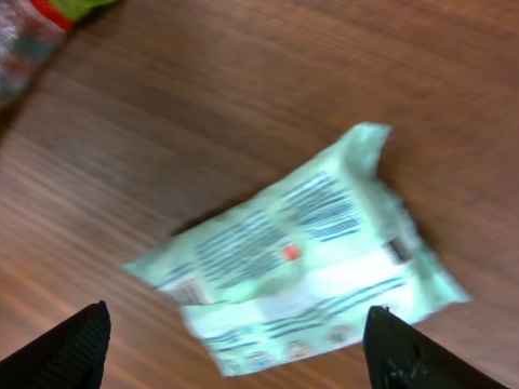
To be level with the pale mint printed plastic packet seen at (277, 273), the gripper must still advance 1.5 inches.
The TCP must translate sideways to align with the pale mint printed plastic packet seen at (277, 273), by 0.6 inches to the right.
